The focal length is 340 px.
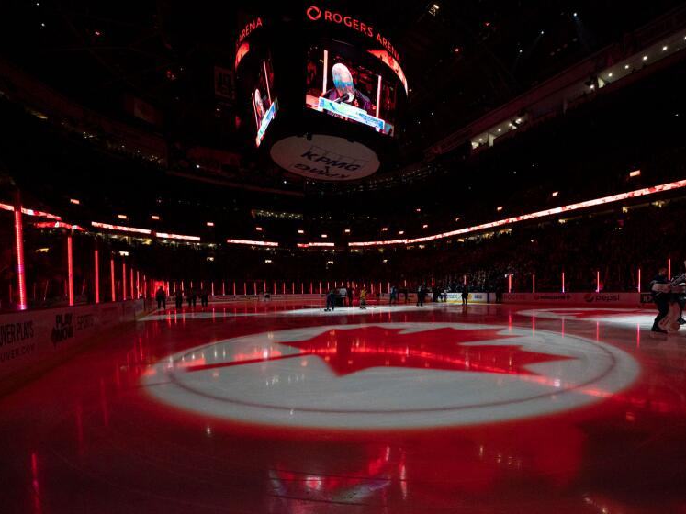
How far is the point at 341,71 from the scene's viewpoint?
40.1 ft

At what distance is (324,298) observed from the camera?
36.1 metres

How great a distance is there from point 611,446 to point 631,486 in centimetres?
55

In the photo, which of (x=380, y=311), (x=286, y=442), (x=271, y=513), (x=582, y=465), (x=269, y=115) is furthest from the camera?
(x=380, y=311)

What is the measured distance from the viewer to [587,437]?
2.54 metres

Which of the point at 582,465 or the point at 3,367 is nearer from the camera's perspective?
the point at 582,465

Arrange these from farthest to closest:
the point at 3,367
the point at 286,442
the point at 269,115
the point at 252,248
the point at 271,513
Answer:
the point at 252,248 → the point at 269,115 → the point at 3,367 → the point at 286,442 → the point at 271,513

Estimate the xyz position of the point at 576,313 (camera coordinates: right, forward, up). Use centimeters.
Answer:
(991, 1434, -240)

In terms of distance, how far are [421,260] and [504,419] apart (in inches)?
1517

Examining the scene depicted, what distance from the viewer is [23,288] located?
560cm

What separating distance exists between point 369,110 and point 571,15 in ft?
49.8

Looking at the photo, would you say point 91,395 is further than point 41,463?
Yes

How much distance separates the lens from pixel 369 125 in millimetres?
12871

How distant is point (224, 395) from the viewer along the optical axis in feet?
12.4

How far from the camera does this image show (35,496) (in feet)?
6.56

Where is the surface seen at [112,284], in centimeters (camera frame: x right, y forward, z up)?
(-719, 1087, -85)

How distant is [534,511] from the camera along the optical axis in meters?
1.69

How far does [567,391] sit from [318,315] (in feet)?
40.6

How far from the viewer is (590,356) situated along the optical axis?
5382 millimetres

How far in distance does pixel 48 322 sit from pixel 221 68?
60.7 ft

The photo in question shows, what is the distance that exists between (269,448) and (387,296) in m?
34.3

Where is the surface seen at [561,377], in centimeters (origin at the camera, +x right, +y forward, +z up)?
(270, 417, -149)

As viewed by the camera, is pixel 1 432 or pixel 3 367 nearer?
pixel 1 432
